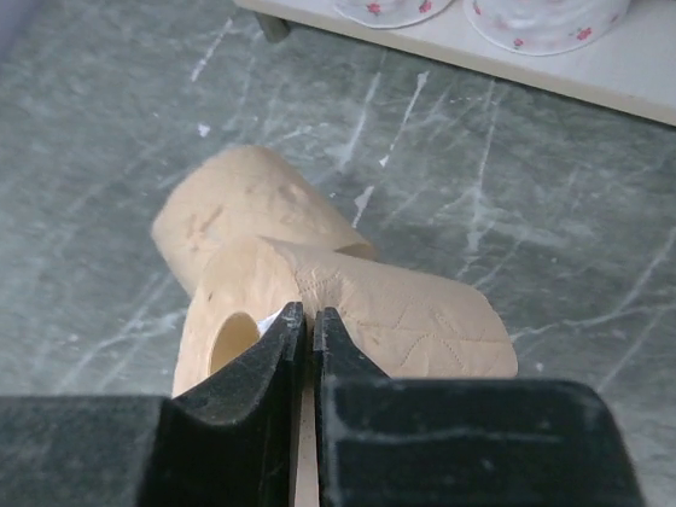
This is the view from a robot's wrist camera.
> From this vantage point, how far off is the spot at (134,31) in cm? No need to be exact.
~52 centimeters
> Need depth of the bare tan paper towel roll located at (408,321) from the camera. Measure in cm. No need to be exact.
~17 centimeters
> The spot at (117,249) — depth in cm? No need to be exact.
~43 centimeters
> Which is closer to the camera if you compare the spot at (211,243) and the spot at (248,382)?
the spot at (248,382)
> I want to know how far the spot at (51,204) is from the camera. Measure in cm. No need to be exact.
~47 centimeters
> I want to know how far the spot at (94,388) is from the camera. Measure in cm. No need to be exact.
~39 centimeters
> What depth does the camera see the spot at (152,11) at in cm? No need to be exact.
~53 centimeters
